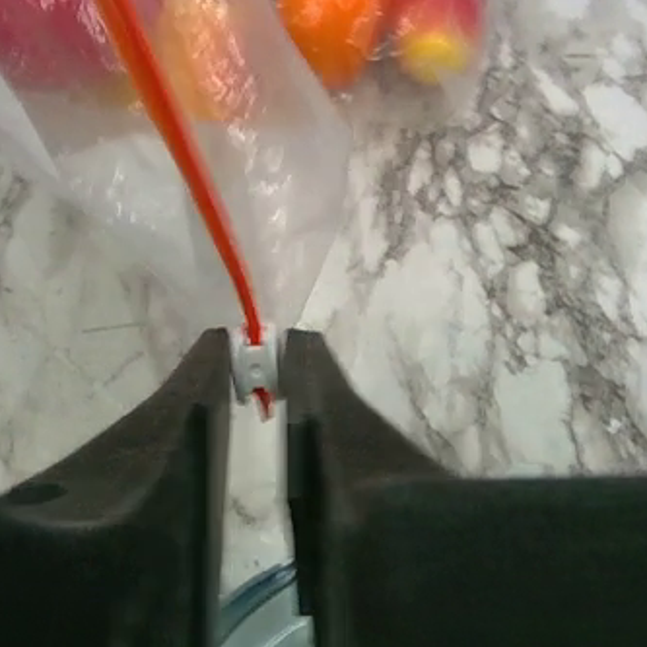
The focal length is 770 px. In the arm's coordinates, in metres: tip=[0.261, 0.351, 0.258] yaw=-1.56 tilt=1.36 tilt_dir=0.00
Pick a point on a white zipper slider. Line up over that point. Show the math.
White zipper slider: pixel (257, 364)
Going straight down, the gripper lands at: (260, 342)
Gap right in the picture ≈ -0.001 m
Gap up in the picture ≈ -0.006 m
Picture right, in the arm's axes = (cos(yaw), sin(yaw)) = (cos(-1.56), sin(-1.56)) = (0.011, -1.000)
Picture up, in the arm's axes = (-sin(yaw), cos(yaw)) = (1.000, 0.011)
Move = gap right * picture right + gap up * picture up = -0.001 * (0.011, -1.000) + (-0.006) * (1.000, 0.011) = (-0.006, 0.001) m
Goal = tip + move = (0.261, 0.351) + (-0.006, 0.001) = (0.255, 0.352) m
Distance to move = sqrt((-0.006)^2 + 0.001^2) = 0.006 m
Lined up before moving (within 0.02 m)? 0.006 < 0.02, so yes
